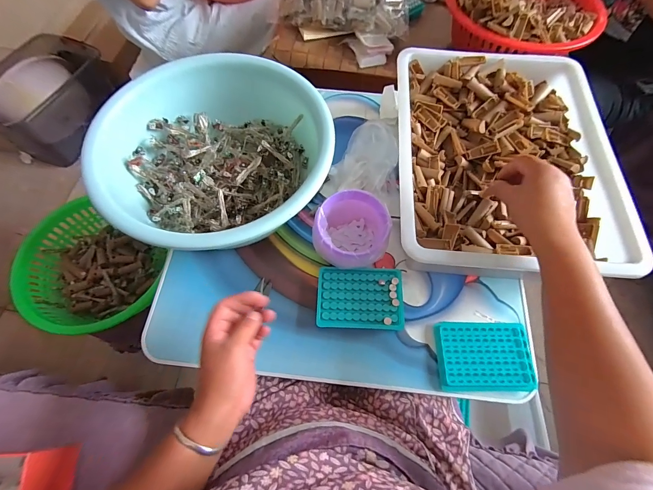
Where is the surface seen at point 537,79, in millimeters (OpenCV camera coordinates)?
(380, -298, 577)

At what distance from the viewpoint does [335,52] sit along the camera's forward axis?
0.780 metres

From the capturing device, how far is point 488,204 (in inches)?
19.29

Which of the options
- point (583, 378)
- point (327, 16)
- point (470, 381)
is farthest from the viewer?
point (327, 16)

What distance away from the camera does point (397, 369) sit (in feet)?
1.599

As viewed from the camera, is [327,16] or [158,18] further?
[158,18]

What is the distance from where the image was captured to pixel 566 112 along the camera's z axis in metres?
0.564

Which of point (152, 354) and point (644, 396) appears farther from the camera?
point (152, 354)

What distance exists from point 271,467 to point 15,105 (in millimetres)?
1329

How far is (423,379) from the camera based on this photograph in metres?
0.471

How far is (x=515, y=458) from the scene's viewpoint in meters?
0.527

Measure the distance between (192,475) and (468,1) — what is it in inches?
36.27

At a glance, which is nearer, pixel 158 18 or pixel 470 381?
pixel 470 381

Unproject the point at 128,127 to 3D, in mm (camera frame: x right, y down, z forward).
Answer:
(-326, -194, 529)

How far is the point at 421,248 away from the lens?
42.4cm

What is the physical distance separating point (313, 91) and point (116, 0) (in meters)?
0.751

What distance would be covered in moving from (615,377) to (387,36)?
78.3cm

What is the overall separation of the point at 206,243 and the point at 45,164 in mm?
1318

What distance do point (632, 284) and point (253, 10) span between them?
1.456 metres

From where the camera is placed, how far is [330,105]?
679mm

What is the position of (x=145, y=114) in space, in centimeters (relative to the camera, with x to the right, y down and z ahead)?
(-31.0, -22.3, 54.9)

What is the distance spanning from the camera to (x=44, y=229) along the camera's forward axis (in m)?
0.721

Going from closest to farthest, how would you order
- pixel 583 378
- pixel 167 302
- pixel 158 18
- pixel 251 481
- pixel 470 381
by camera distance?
pixel 251 481, pixel 583 378, pixel 470 381, pixel 167 302, pixel 158 18
